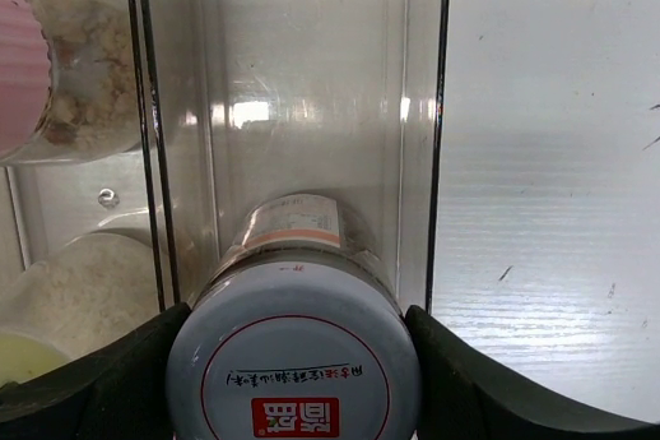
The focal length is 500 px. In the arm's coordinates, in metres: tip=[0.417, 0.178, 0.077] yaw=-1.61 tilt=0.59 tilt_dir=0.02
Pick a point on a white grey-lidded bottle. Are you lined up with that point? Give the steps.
White grey-lidded bottle: at (293, 366)
Going straight down, the gripper lands at: (297, 315)
Gap right in the picture: about 0.002 m
Gap up in the picture: about 0.003 m
Picture right, in the arm's axes = (cos(yaw), sin(yaw)) = (cos(-1.61), sin(-1.61)) = (-0.039, -0.999)
Picture up, in the arm's axes = (-sin(yaw), cos(yaw)) = (0.999, -0.039)
Move = gap right * picture right + gap up * picture up = 0.002 * (-0.039, -0.999) + 0.003 * (0.999, -0.039) = (0.003, -0.002) m
Goal = tip + move = (0.417, 0.178) + (0.003, -0.002) = (0.420, 0.176) m
Distance to move = sqrt(0.003^2 + (-0.002)^2) = 0.004 m
Lined up (within 0.02 m)? 0.004 < 0.02, so yes
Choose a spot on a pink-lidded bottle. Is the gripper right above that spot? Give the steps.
Pink-lidded bottle: at (15, 56)
Going straight down, the gripper lands at: (297, 315)
Gap right in the picture: about -0.054 m
Gap up in the picture: about 0.069 m
Picture right, in the arm's axes = (cos(yaw), sin(yaw)) = (cos(-1.61), sin(-1.61)) = (-0.039, -0.999)
Picture up, in the arm's axes = (-sin(yaw), cos(yaw)) = (0.999, -0.039)
Move = gap right * picture right + gap up * picture up = -0.054 * (-0.039, -0.999) + 0.069 * (0.999, -0.039) = (0.071, 0.051) m
Goal = tip + move = (0.417, 0.178) + (0.071, 0.051) = (0.488, 0.229) m
Distance to move = sqrt(0.071^2 + 0.051^2) = 0.087 m
Lined up (within 0.02 m)? 0.087 >= 0.02, so no
